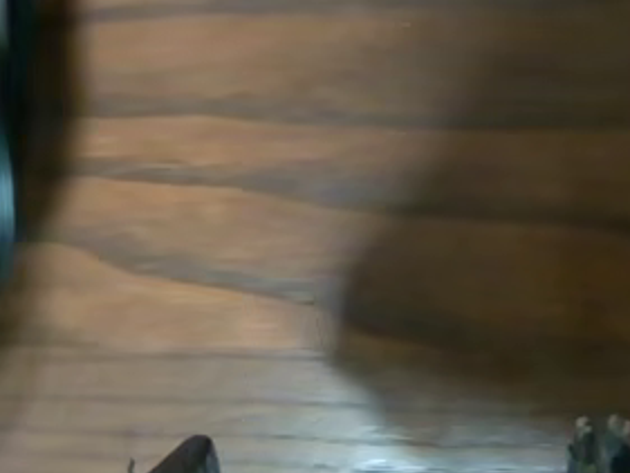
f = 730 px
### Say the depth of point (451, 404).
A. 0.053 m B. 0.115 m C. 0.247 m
B.

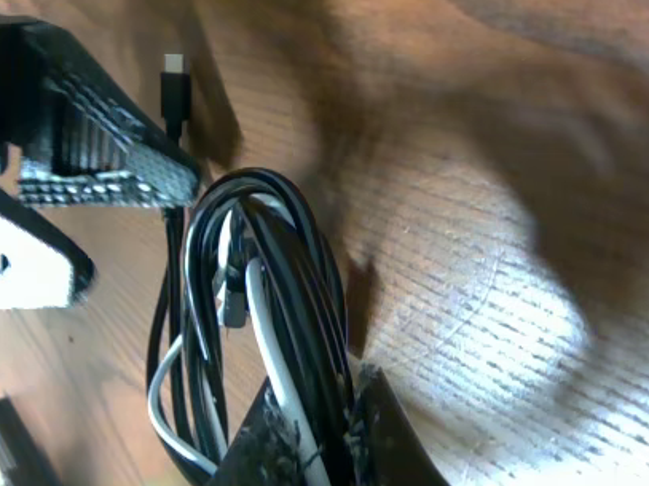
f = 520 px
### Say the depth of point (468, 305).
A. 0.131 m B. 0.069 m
A.

